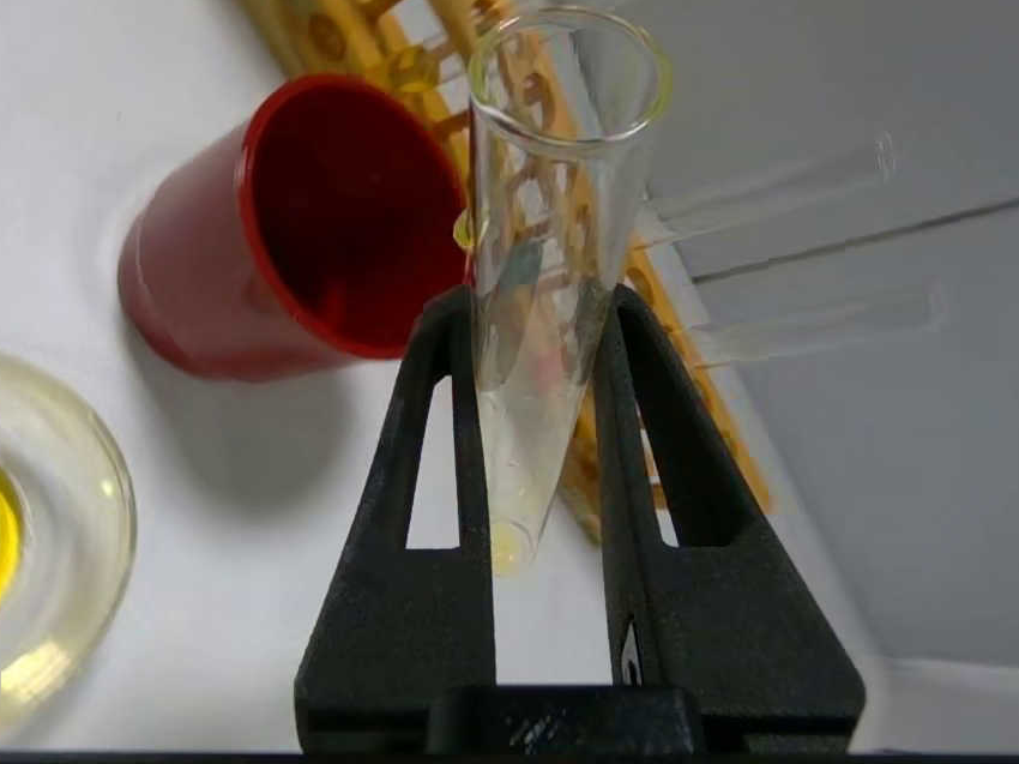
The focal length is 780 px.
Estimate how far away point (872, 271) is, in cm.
47.7
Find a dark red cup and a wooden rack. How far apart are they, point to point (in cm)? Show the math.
Dark red cup: at (251, 232), depth ≈ 19.0 cm
Wooden rack: at (331, 30), depth ≈ 32.2 cm
Difference in the image plane ≈ 10.2 cm
Depth difference = 32.2 − 19.0 = 13.2 cm
Straight-line distance = √(difference in the image plane² + depth difference²) = √(10.2² + 13.2²) = 16.7 cm
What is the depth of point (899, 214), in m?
0.448
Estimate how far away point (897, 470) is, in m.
0.554
